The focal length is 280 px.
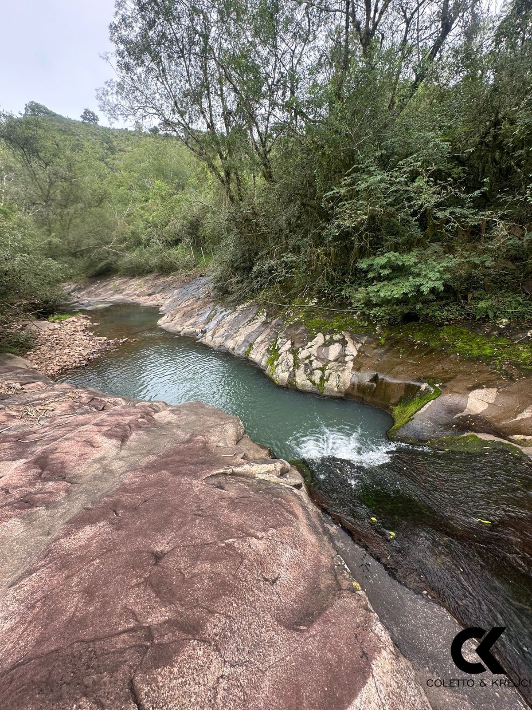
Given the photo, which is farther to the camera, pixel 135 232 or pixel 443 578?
pixel 135 232

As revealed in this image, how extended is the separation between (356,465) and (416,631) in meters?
2.59

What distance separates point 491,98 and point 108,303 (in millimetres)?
23581

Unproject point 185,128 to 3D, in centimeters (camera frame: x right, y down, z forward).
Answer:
(-418, -1172, 1432)

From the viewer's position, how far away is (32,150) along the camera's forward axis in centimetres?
2406

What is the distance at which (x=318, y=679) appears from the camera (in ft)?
5.98

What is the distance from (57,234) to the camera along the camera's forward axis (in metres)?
22.9

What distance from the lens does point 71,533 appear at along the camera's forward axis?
2.76 metres

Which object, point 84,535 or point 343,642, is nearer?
point 343,642

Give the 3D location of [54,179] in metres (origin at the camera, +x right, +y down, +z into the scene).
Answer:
(-17.73, -14.75, 23.16)

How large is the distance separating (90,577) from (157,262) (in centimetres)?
2325

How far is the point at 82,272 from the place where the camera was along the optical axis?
25.2m

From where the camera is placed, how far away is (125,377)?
31.4ft

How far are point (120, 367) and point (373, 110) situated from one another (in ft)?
37.8

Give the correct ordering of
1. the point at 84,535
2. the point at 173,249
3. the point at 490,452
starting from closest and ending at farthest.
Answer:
1. the point at 84,535
2. the point at 490,452
3. the point at 173,249

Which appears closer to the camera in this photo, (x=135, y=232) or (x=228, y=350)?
(x=228, y=350)

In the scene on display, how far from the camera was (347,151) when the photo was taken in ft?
26.8

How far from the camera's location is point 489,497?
385cm

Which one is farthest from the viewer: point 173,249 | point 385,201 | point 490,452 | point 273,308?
point 173,249

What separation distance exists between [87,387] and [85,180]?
24562 mm

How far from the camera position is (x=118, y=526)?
285 cm

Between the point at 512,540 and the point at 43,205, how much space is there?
106 ft

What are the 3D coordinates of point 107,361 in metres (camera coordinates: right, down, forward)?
(-6.31, 0.27, 11.01)
